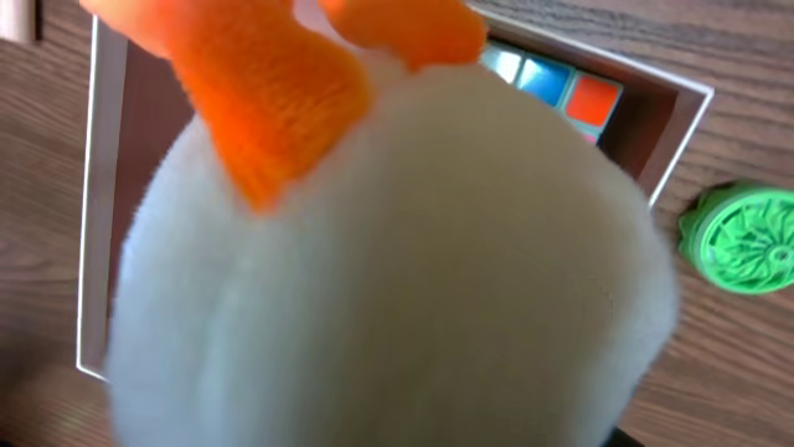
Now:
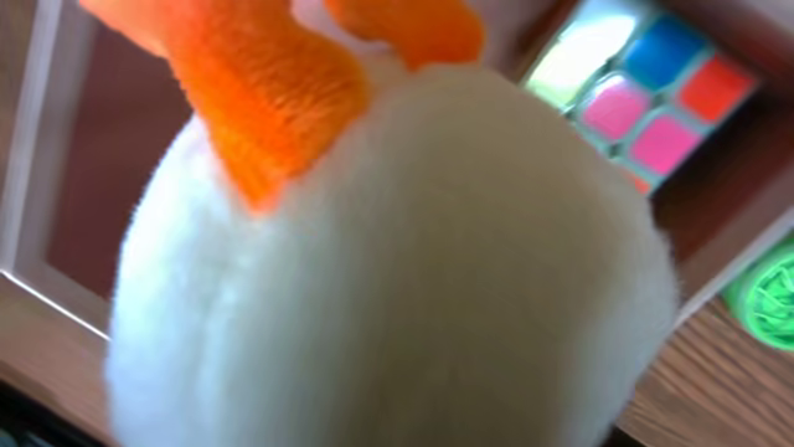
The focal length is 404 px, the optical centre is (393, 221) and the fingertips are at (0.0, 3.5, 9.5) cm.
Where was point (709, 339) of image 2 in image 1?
[693, 300]
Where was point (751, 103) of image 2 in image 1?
[620, 103]
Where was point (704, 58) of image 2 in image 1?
[575, 81]
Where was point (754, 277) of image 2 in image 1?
[701, 235]
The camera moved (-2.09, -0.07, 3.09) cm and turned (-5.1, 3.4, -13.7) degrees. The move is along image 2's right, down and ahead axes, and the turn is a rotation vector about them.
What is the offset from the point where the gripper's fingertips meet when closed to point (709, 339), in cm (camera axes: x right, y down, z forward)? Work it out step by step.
Same point in image 1: (693, 300)
Lens distortion: small
With the camera's turn undone = (693, 300) rotated by (5.1, -3.4, 13.7) degrees = (631, 323)
Parallax in x = 631 - 709 = -78 px
Pixels from centre = 631 - 393 = 238 px
Depth = (focal length * move right - pixels from centre * move ahead) / parallax = (404 * (-2.09) - 238 * 3.09) / (-78) = (-844.36 - 735.42) / (-78) = -1579.78 / (-78) = 20.3 cm
Right of the camera ≈ 16.1 cm
Down from the camera ≈ 6.0 cm
From the fingertips = (right, down, depth) - fingertips = (16.1, 6.0, 20.3) - (0.0, 3.5, 9.5) = (16.1, 2.5, 10.8) cm
Between the fingers? no
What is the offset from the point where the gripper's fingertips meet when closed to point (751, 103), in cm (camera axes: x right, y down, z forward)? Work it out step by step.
Same point in image 1: (620, 103)
Lens distortion: small
With the camera's turn undone = (620, 103) rotated by (5.1, -3.4, 13.7) degrees = (620, 122)
Parallax in x = 620 - 751 = -131 px
Pixels from centre = 620 - 393 = 227 px
Depth = (focal length * move right - pixels from centre * move ahead) / parallax = (404 * (-2.09) - 227 * 3.09) / (-131) = (-844.36 - 701.43) / (-131) = -1545.79 / (-131) = 11.8 cm
Right of the camera ≈ 10.6 cm
Down from the camera ≈ -3.5 cm
From the fingertips = (right, down, depth) - fingertips = (10.6, -3.5, 11.8) - (0.0, 3.5, 9.5) = (10.6, -7.0, 2.3) cm
Between the fingers? no
